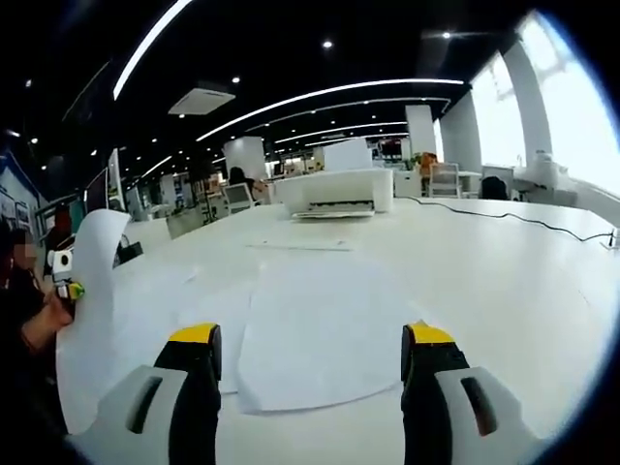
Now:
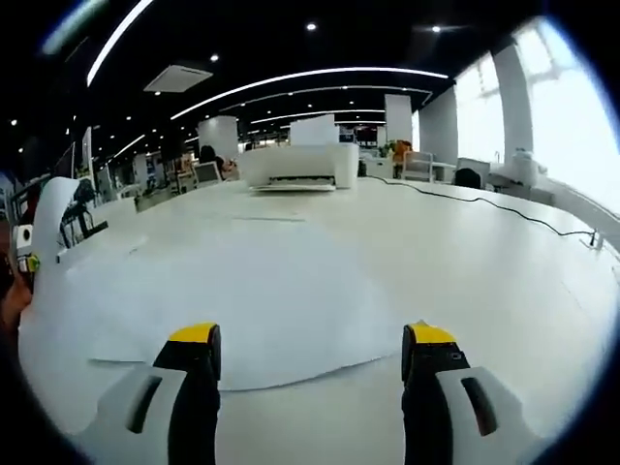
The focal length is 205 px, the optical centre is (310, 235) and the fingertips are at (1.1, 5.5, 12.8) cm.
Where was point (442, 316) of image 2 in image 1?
[466, 332]
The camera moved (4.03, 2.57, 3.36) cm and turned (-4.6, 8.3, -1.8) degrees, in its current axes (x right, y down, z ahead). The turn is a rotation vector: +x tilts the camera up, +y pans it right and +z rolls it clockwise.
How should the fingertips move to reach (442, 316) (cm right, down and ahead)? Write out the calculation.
Match in image 1: (466, 332)
Lens distortion: too large to triangulate
Depth by eye ~ 13.3 cm
Right of the camera ~ 10.8 cm
Down from the camera ~ 6.6 cm
Offset = (right, down, depth) - fingertips = (10.8, 6.6, 13.3) - (1.1, 5.5, 12.8) = (9.7, 1.1, 0.5) cm
Between the fingers? no
